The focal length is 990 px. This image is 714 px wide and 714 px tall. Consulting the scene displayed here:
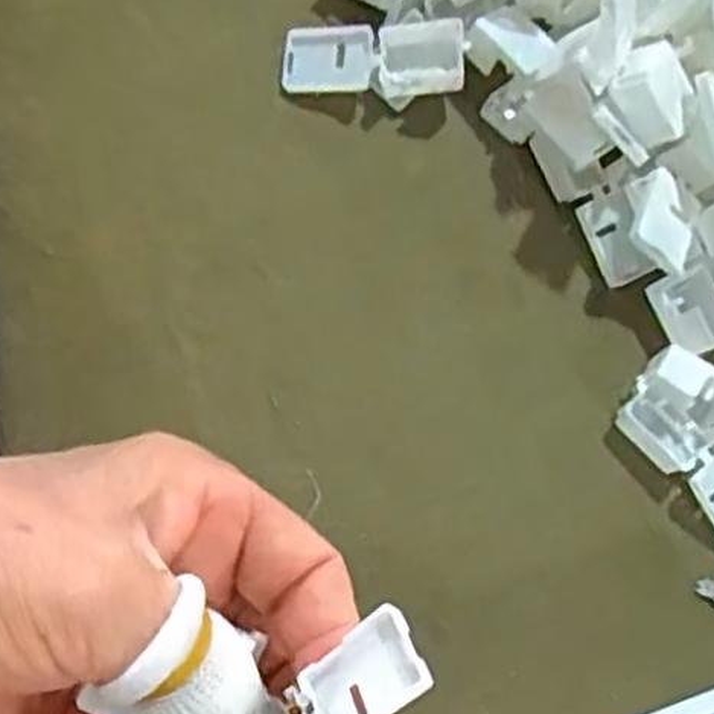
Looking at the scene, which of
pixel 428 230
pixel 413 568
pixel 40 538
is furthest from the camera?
pixel 428 230

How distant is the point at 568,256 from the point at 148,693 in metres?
0.202

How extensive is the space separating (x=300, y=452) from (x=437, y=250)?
77 mm

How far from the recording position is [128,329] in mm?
291

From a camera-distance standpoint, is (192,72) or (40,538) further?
(192,72)

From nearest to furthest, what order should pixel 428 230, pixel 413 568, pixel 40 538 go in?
pixel 40 538 < pixel 413 568 < pixel 428 230

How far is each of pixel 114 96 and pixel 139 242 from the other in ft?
0.161

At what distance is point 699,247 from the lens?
312 mm

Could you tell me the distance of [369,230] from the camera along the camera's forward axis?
0.310 meters

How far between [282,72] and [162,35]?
1.63 inches

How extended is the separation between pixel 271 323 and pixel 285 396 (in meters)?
0.024

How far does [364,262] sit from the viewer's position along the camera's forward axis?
0.307m

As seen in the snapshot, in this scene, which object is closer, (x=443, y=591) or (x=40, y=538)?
(x=40, y=538)

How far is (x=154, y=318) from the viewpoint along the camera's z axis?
29.4 centimetres

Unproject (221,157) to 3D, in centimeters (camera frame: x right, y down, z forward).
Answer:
(-4.3, -6.2, 31.0)

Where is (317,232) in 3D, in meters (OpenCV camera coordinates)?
(-0.013, -0.038, 0.310)

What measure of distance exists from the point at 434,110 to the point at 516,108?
0.025 metres

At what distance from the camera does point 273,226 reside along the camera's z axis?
30.7 centimetres

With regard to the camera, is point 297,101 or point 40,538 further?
point 297,101

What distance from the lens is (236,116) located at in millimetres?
314

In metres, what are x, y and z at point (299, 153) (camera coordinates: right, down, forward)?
(-0.019, -0.064, 0.315)

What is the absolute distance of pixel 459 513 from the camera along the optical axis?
0.291 metres

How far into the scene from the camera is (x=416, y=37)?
316 millimetres
